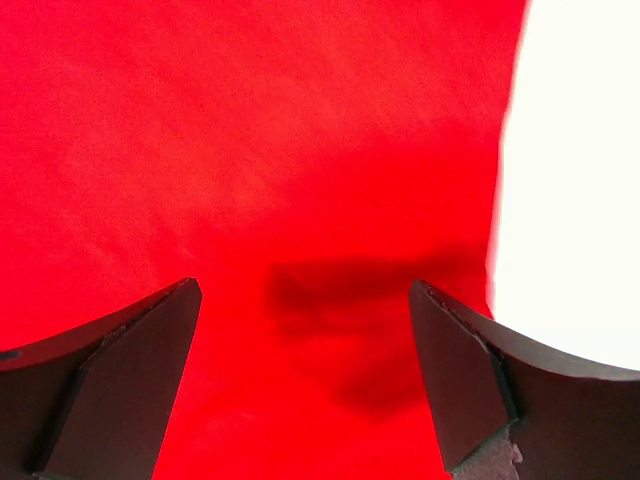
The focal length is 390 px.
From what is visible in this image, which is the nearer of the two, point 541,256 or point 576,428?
point 576,428

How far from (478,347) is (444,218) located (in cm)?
9.4

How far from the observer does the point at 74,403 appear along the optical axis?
7.5cm

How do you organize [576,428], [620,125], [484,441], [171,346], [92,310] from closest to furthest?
[576,428] < [484,441] < [171,346] < [620,125] < [92,310]

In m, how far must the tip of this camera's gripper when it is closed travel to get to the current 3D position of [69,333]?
0.079

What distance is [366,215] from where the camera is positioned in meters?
0.174

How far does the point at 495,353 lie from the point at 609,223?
5.33 inches

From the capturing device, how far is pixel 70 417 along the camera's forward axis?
74 mm

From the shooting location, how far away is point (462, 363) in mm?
97

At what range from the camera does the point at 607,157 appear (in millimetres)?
169

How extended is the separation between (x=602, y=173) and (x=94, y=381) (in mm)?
203

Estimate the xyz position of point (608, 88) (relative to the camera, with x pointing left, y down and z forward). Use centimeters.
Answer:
(-12.2, -6.7, 16.4)

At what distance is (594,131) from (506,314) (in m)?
0.090

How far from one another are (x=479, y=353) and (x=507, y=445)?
1.9cm

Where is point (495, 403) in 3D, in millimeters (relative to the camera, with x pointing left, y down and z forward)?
(-36, 32, 79)

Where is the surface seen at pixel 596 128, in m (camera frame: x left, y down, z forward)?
(-0.120, -0.051, 0.168)

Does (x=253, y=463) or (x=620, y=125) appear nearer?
(x=620, y=125)

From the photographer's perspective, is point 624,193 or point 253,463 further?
point 253,463

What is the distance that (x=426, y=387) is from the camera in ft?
0.424

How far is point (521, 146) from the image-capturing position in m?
0.174

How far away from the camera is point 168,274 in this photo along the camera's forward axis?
7.64 inches

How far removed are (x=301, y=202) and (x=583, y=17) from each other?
0.140 m

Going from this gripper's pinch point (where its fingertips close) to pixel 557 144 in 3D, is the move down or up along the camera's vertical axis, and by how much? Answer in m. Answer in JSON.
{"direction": "up", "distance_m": 0.061}

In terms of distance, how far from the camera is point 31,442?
6.5cm

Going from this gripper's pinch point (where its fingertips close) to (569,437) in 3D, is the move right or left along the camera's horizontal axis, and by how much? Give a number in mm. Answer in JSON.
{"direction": "right", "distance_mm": 44}

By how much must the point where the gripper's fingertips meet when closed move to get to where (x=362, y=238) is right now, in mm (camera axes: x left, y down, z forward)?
(-25, -20, 26)

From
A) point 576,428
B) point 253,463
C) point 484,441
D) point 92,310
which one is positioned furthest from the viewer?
point 253,463
